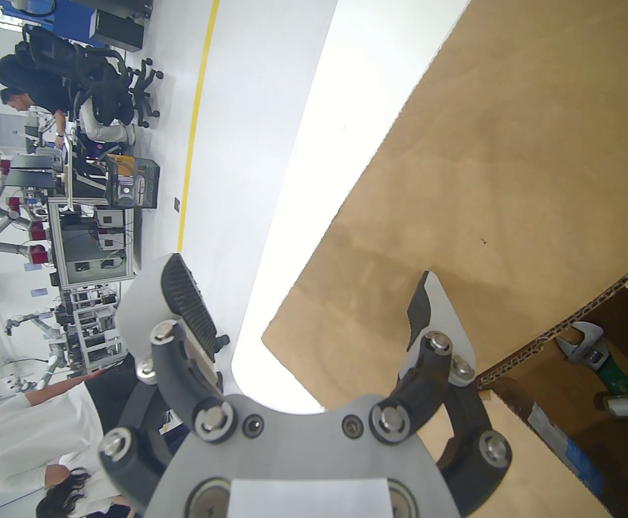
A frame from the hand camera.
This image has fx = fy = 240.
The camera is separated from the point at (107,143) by 7.9 ft.
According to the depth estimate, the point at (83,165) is 6.9 ft from the camera.
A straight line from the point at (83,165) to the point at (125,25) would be 5.0 ft long.
